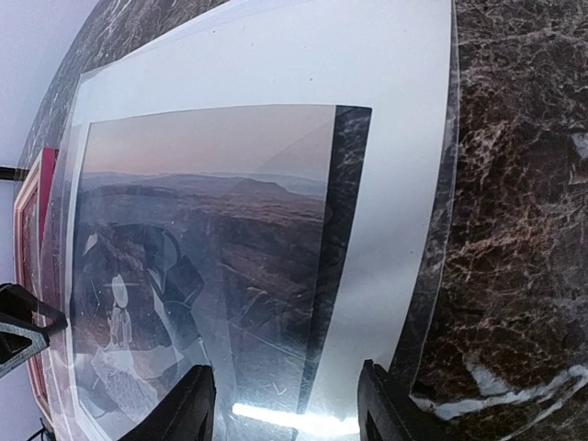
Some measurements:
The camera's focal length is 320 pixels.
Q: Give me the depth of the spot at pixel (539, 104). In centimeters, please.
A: 6.9
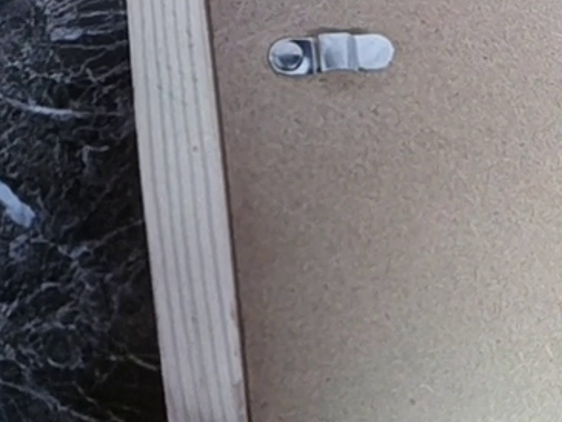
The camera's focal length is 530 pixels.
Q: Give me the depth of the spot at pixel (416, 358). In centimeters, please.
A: 10.7
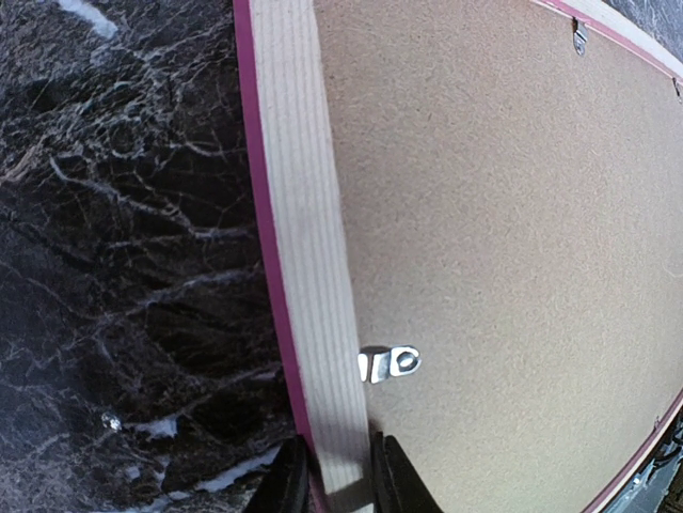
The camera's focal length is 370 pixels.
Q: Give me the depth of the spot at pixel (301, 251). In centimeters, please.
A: 7.8
